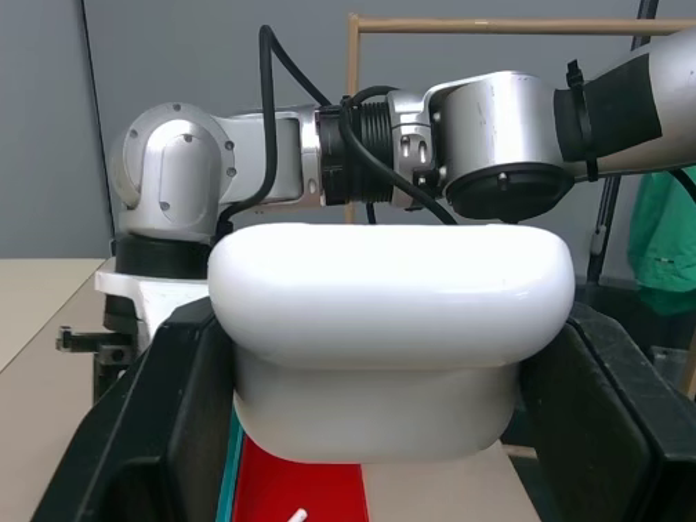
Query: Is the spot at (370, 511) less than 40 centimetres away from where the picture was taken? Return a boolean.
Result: true
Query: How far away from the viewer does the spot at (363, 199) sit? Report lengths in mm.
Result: 337 millimetres
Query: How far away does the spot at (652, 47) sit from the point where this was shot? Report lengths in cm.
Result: 29 centimetres
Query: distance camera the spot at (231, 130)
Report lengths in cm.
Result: 30 centimetres
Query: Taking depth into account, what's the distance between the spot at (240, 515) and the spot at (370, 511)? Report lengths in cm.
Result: 7 centimetres
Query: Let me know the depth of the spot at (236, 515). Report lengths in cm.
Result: 30 centimetres
